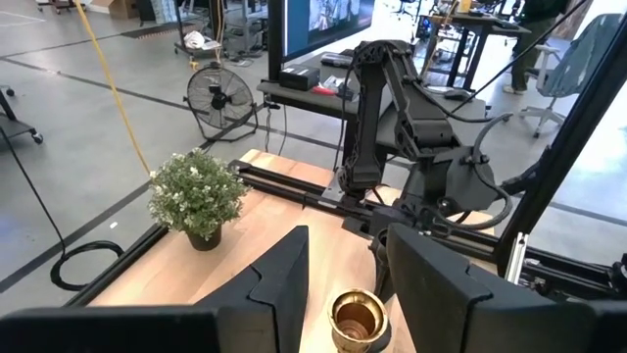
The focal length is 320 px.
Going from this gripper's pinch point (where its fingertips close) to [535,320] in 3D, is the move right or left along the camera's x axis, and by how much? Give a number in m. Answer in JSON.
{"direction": "right", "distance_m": 0.020}

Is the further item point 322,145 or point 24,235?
point 322,145

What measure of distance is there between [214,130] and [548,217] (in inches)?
108.44

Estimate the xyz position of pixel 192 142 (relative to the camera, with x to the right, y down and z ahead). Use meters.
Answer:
(-1.063, -0.319, 2.723)

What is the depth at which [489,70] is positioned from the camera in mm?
3663

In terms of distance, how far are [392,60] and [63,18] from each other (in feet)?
23.34

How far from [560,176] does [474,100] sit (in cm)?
92.2

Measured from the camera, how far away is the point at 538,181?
587 millimetres

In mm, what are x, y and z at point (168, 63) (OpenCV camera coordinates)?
(-2086, -1643, 4439)

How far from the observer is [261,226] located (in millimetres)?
765

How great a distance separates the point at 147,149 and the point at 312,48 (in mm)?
2029

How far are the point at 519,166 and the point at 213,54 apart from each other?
13.826ft

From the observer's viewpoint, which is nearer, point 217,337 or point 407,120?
point 217,337

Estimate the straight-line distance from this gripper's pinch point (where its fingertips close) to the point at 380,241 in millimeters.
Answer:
342

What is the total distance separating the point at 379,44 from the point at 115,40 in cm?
596.8

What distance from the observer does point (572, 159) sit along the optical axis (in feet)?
1.78

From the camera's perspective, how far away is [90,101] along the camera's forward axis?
10.640ft

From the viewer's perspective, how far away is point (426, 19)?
3344mm

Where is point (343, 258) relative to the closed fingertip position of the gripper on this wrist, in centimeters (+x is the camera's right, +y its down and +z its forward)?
(5.1, 15.5, 59.4)

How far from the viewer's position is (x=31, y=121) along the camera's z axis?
111.44 inches

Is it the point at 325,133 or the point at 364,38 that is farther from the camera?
the point at 325,133

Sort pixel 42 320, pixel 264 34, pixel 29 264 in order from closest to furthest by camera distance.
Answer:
1. pixel 42 320
2. pixel 29 264
3. pixel 264 34

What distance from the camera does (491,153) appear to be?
9.325ft

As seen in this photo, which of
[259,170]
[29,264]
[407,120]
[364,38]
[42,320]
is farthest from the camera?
[29,264]

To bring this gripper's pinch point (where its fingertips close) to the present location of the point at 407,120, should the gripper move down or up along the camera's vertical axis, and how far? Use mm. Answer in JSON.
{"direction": "up", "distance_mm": 104}

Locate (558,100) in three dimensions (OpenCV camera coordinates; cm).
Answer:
(284.6, -92.8, 366.9)

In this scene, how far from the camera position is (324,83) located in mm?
1158
